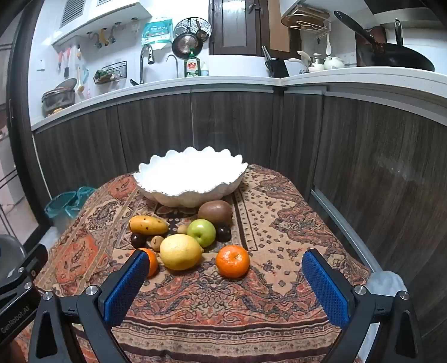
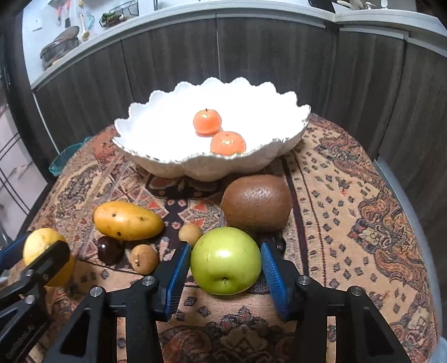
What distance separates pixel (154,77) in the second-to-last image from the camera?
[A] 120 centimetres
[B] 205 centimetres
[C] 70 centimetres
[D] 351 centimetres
[A] 120 centimetres
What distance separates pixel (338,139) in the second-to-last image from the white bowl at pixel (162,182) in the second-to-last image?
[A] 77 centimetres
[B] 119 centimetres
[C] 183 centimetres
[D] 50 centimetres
[D] 50 centimetres
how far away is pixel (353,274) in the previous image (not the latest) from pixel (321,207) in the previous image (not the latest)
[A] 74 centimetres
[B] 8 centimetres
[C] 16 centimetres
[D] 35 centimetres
[D] 35 centimetres
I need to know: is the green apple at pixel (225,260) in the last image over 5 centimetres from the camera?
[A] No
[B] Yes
[B] Yes
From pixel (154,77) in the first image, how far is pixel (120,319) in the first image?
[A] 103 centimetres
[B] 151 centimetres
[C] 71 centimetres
[B] 151 centimetres
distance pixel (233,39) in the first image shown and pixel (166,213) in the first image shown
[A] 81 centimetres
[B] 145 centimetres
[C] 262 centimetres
[B] 145 centimetres
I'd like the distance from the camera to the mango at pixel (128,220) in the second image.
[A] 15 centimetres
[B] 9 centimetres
[A] 15 centimetres
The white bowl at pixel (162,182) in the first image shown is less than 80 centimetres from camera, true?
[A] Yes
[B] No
[A] Yes
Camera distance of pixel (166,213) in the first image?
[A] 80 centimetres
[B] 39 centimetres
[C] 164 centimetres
[B] 39 centimetres
